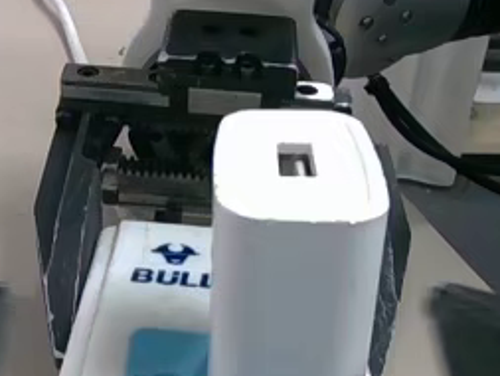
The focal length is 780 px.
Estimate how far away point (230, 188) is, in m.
0.106
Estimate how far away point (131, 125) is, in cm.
21.8
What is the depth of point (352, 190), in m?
0.104
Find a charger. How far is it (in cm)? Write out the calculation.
Pixel: (295, 295)
Endpoints: (209, 294), (379, 298)
Size in the image = sqrt((379 - 209)**2 + (298 - 294)**2) = 170 px
Actual size ~ 2.3 cm
Distance = focal length * actual size / size in the image = 780 * 2.3 / 170 = 10.6 cm
